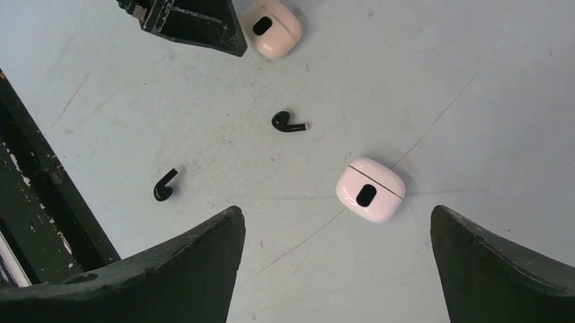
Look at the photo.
remaining TCP advance to the pale beige case seen at [279, 39]:
21cm
left/right shift for the pale beige case seen at [279, 39]:
5cm left
